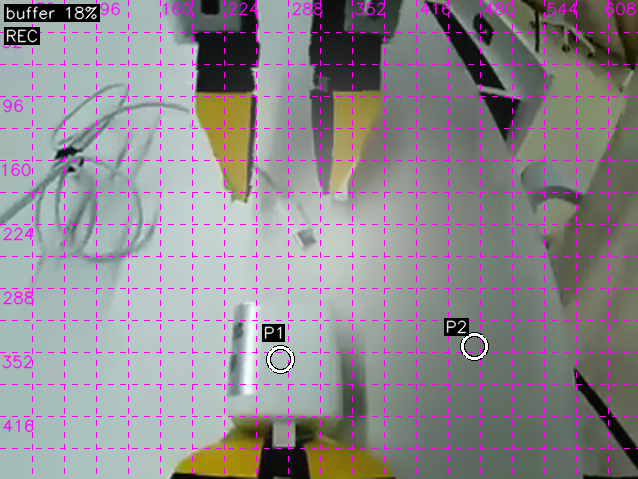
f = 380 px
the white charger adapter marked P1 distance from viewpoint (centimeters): 10.5
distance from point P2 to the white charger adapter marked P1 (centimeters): 9.1
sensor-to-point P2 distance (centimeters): 14.9
